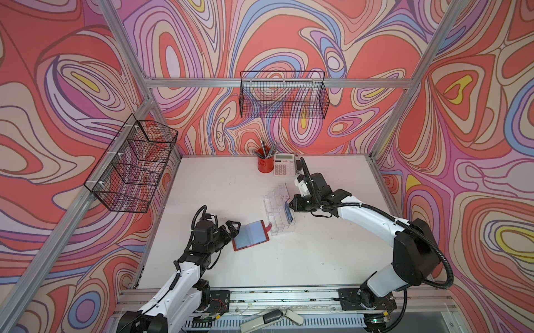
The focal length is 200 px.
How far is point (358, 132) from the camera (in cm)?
117.2
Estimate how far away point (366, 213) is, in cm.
54.1
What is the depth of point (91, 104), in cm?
66.3
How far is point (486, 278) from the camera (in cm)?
62.7
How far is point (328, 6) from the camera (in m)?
0.757
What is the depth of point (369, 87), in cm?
97.7
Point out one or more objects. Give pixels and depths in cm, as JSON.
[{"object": "grey handheld device", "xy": [272, 317], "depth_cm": 66.9}, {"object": "white pink calculator", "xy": [284, 163], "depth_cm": 117.7}, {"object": "white VIP card", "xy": [277, 187], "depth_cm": 97.7}, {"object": "red pen cup", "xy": [265, 165], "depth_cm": 111.5}]
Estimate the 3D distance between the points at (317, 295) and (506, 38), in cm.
99.4
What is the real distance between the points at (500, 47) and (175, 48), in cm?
109.5
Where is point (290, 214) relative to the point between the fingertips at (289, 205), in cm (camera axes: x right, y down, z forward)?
0.2, 3.7, -1.6
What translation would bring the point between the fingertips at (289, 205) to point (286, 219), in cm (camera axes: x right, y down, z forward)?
-1.3, 6.9, 2.6
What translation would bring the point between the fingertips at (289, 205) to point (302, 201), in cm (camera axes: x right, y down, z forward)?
3.5, -2.8, -10.3
